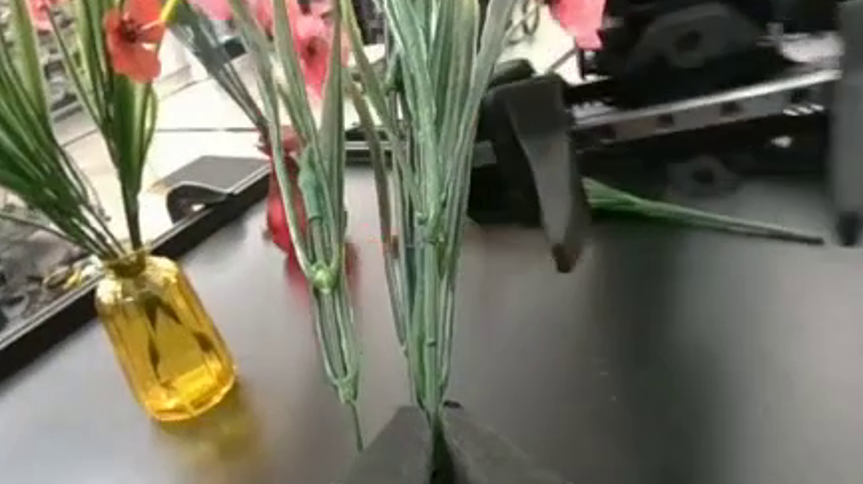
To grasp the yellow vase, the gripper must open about 6cm.
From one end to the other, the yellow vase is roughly 10cm.
